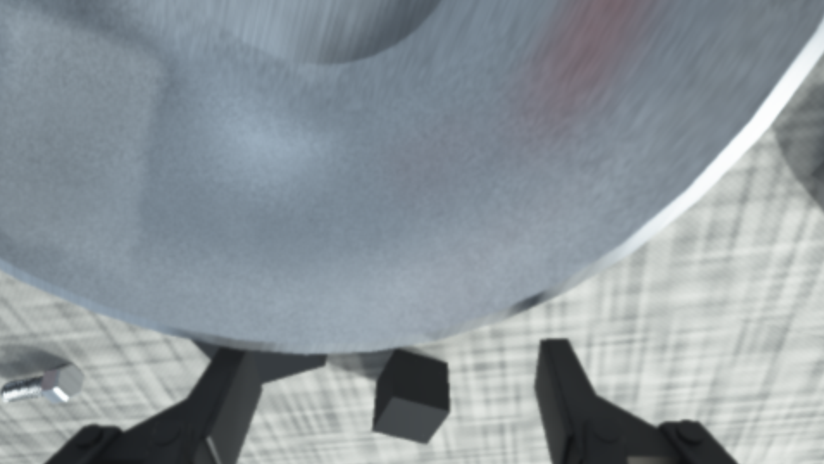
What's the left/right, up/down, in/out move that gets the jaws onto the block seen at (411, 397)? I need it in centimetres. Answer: The fingertips need to go 0.2 cm to the right, 4.9 cm down and 3.1 cm forward.
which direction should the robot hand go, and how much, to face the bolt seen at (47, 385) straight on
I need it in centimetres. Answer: 13.3 cm to the left and 5.4 cm down to line up with the bolt seen at (47, 385).
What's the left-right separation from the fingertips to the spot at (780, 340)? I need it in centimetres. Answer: Best guess: 13.9 cm to the right.
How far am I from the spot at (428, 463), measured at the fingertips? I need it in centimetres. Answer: Estimated at 13.6 cm.
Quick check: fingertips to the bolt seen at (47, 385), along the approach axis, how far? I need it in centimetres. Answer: About 3.9 cm, forward only.
